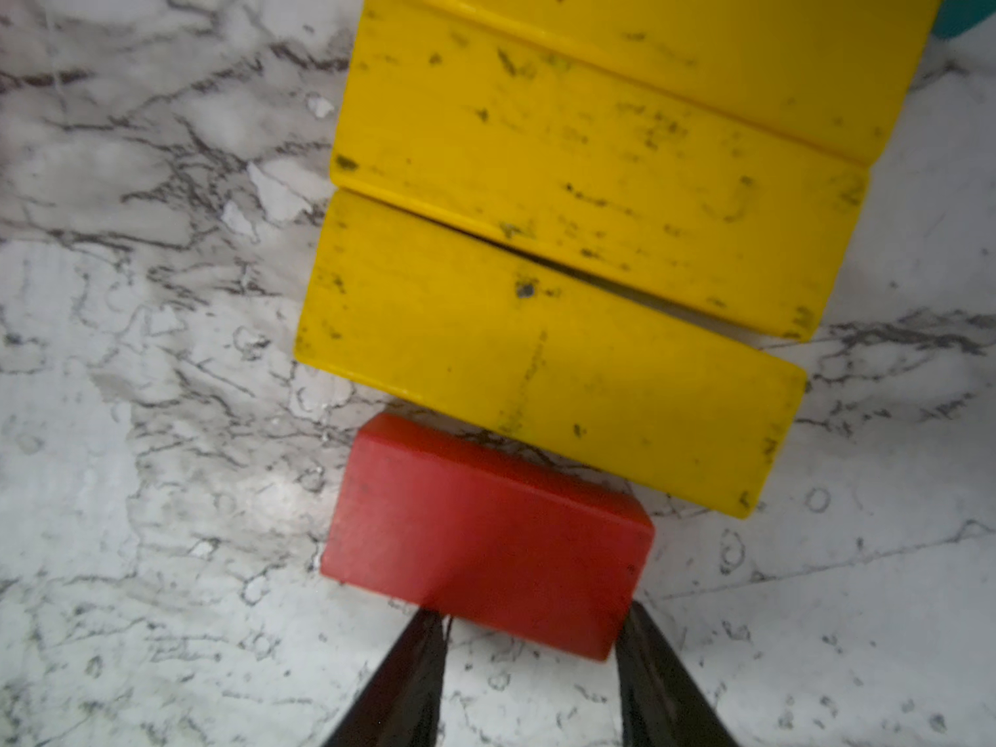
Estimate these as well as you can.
distance from fingertips to the red block seen at column 485, row 539 = 2.6 centimetres.
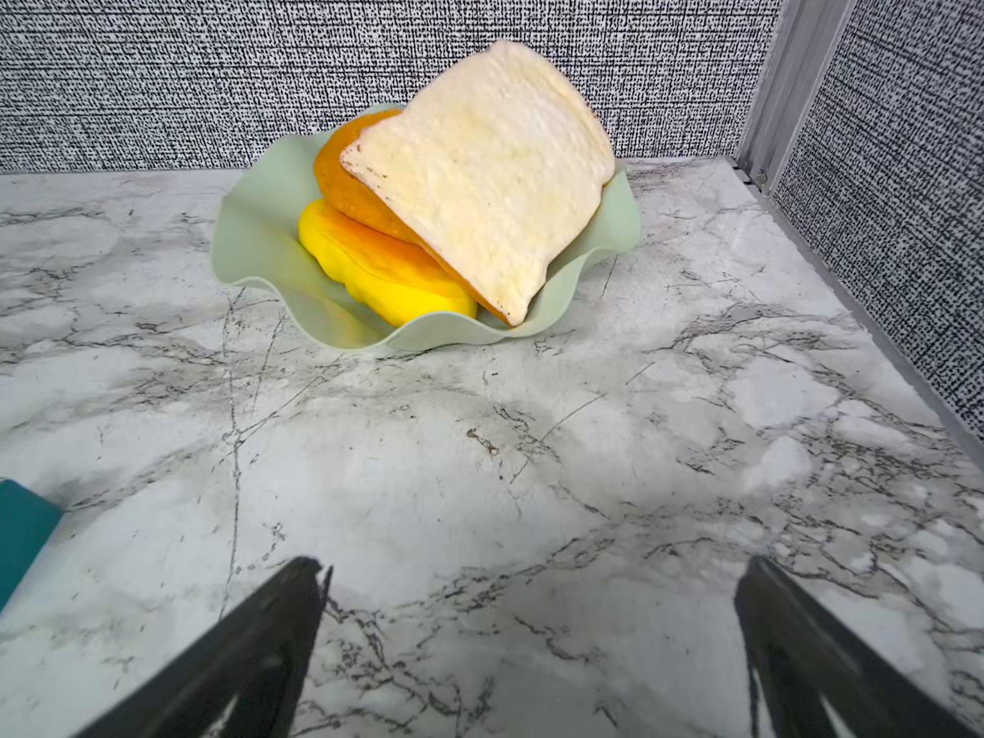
distance from fingertips to the pale green bowl seen at column 249, row 235 = 21.5 centimetres.
